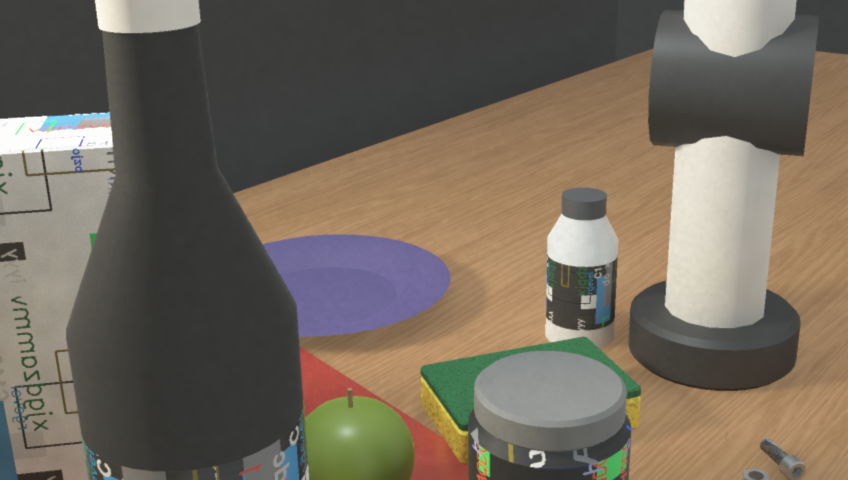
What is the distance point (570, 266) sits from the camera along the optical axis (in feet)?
2.349

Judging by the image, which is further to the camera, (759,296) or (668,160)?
(668,160)

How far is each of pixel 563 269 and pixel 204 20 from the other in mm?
611

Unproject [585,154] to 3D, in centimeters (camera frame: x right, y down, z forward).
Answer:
(17.4, -9.2, 116.0)

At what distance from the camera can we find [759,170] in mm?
649

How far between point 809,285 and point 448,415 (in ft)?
1.177

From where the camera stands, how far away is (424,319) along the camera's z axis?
78.7 cm

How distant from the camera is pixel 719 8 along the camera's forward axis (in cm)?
61.3

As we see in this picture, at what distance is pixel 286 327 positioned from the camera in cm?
35.1

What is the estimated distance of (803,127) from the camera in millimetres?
617

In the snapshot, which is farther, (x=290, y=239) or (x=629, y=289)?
(x=290, y=239)

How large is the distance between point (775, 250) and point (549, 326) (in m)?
0.259

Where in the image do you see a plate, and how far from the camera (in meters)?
(357, 281), 0.841 meters

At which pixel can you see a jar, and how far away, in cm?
(549, 420), 44.5 cm

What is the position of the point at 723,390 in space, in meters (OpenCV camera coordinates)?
(0.189, 0.095, 0.679)

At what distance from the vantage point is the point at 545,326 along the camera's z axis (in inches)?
30.38

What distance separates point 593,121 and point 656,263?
43.9 cm

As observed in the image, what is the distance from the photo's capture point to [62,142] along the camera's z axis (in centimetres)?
45.3
